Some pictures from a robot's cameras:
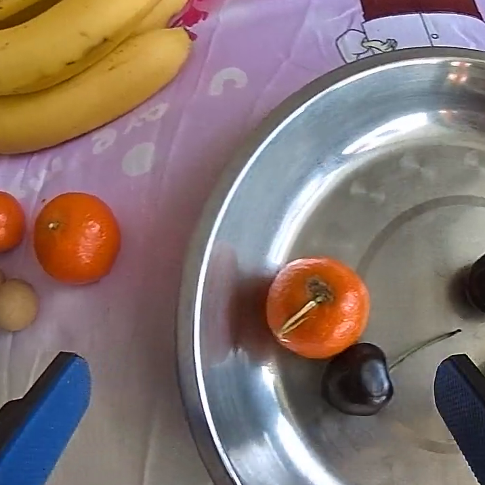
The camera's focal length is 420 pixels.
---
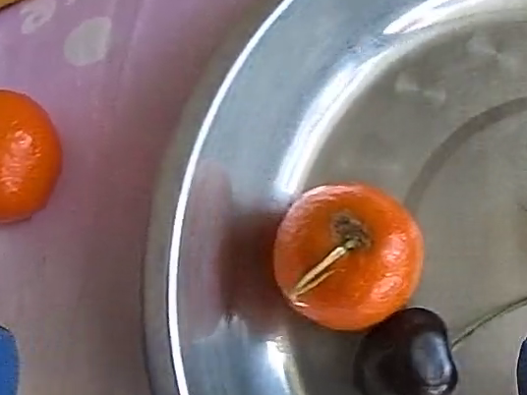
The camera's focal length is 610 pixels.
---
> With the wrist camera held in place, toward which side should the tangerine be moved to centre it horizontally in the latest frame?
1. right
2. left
2
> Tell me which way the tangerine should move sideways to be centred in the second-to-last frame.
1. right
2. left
2
